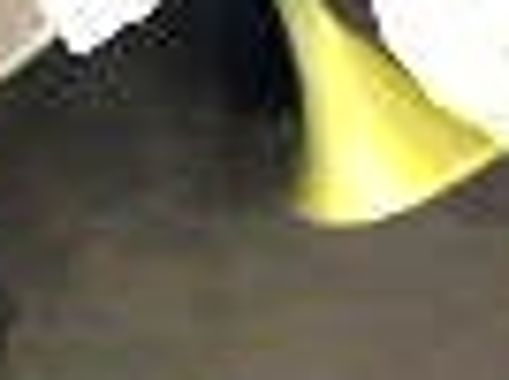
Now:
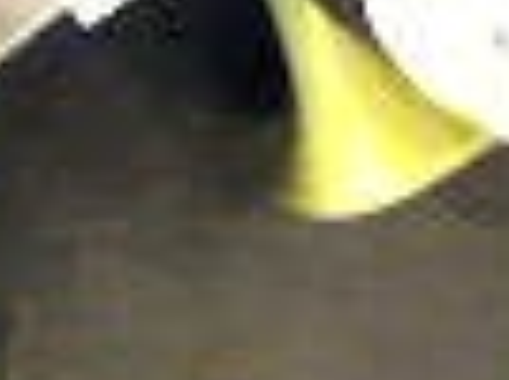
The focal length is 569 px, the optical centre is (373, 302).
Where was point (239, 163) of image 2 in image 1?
[244, 162]
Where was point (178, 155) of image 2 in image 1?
[184, 154]
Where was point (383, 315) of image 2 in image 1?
[388, 316]
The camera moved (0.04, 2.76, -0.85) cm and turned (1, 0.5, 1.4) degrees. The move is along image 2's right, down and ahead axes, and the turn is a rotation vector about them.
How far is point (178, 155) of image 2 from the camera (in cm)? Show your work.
Match in image 1: (184, 154)
Lens distortion: too large to triangulate
Estimated depth ≈ 100.6 cm
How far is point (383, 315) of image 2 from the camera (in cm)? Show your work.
Match in image 1: (388, 316)
Lens distortion: small
Corrected for the turn = (388, 316) rotated by (-1, -0.5, -1.4) degrees = (383, 326)
Disparity in y = 326 - 315 = 11 px
Pixels from centre = 326 - 302 = 24 px
Depth = (focal length * move down - pixels from centre * move ahead) / disparity = (569 * 2.76 - 24 * (-0.85)) / 11 = (1570.44 - (-20.4)) / 11 = 1590.84 / 11 = 144.6 cm
